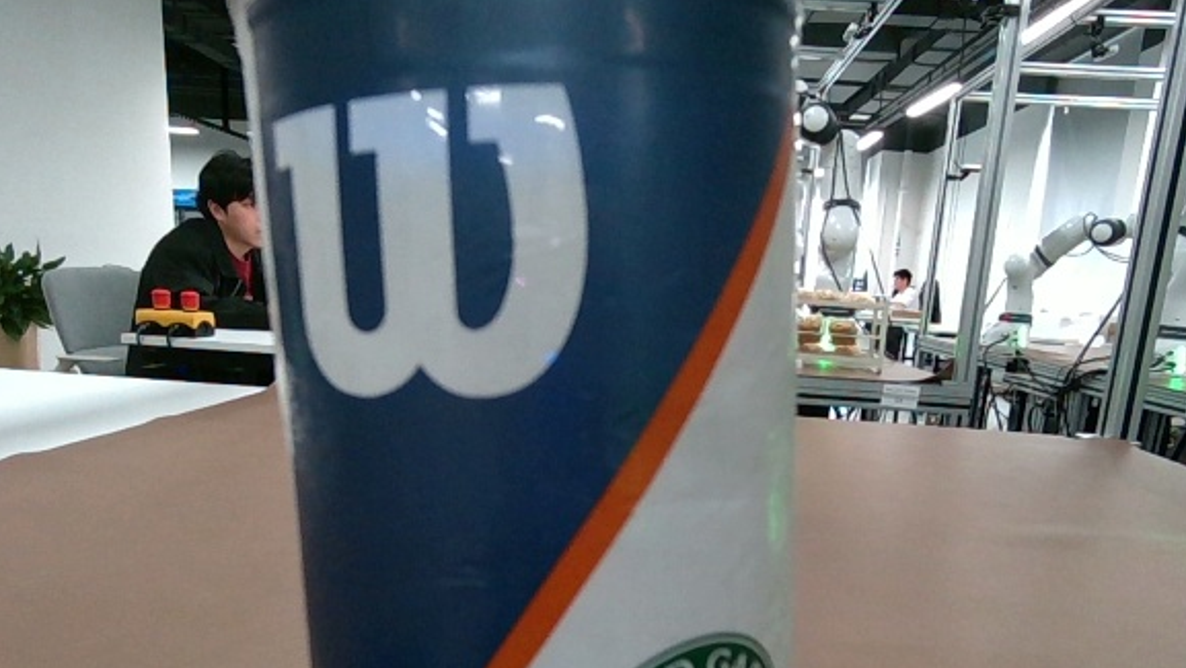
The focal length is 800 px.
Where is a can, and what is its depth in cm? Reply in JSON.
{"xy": [525, 153], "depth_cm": 7.8}
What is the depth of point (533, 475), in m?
0.08
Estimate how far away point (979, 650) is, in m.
0.41
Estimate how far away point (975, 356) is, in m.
1.79
